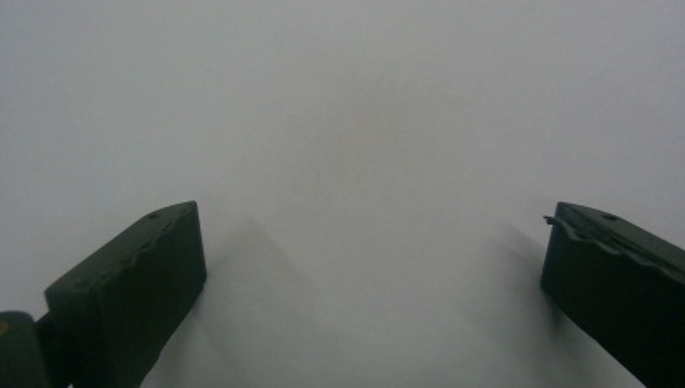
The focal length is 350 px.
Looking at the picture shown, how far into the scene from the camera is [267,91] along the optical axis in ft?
0.41

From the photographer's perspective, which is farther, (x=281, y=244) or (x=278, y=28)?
(x=278, y=28)

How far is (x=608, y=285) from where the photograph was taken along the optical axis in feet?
0.22

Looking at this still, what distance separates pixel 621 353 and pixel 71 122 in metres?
0.16

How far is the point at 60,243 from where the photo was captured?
0.326ft

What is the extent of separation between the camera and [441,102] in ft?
0.40

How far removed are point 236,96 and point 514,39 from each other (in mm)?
109

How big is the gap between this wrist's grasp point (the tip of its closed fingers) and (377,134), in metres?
0.03

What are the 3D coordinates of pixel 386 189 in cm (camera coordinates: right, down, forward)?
(1.4, -0.2, 10.7)

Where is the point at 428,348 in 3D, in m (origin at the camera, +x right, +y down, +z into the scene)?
(0.022, 0.038, 0.087)

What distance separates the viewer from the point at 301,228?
0.10m

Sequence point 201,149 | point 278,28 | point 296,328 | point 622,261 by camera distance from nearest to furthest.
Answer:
1. point 622,261
2. point 296,328
3. point 201,149
4. point 278,28

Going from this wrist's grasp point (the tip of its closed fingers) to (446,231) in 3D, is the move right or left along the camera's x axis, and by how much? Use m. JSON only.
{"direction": "right", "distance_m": 0.021}

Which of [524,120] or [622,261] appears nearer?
[622,261]

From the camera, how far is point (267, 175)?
0.358ft

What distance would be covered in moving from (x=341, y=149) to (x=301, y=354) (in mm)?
61

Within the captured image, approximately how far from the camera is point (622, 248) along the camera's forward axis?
65 mm

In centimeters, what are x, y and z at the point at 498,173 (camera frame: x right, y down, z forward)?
(4.9, -0.7, 11.0)

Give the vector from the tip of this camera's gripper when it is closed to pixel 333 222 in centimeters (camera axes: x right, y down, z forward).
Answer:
(-1.1, 0.0, -1.0)

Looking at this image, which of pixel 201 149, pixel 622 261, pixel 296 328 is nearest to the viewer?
pixel 622 261

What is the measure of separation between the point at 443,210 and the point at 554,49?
3.39 inches

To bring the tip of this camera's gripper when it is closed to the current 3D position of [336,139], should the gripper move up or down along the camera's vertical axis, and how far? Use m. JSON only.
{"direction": "up", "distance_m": 0.026}

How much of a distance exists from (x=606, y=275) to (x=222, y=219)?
94 millimetres

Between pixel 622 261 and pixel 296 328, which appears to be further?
pixel 296 328

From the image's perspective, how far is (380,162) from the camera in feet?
0.37

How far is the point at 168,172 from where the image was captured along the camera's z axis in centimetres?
11.0
